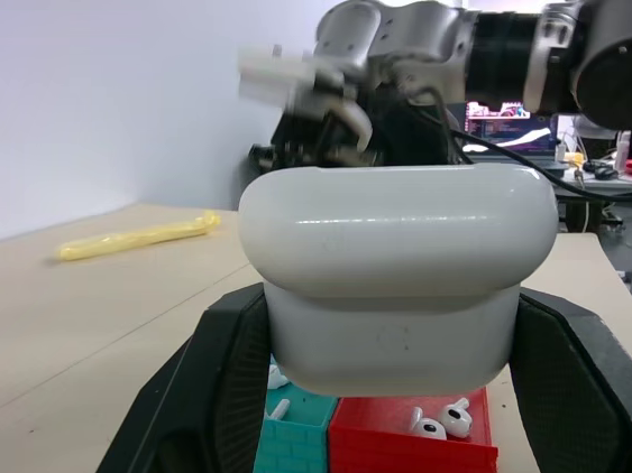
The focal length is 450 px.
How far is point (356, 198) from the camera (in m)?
0.075
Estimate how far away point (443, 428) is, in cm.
22.4
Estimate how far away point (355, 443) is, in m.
0.208
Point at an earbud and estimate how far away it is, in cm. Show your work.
Position in the image: (455, 419)
Edge pixels: (440, 422), (471, 416)
Size in pixels = sqrt((471 - 440)**2 + (422 - 416)**2) = 32 px
Actual size ~ 1.7 cm
Depth = focal length * actual size / size in pixels = 450 * 1.7 / 32 = 23.9 cm
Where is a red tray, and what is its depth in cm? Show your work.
Position in the image: (377, 460)
Edge pixels: (330, 463), (498, 452)
Size in pixels = sqrt((498 - 330)**2 + (463 - 452)**2) = 168 px
Actual size ~ 8.0 cm
Depth = focal length * actual size / size in pixels = 450 * 8.0 / 168 = 21.4 cm
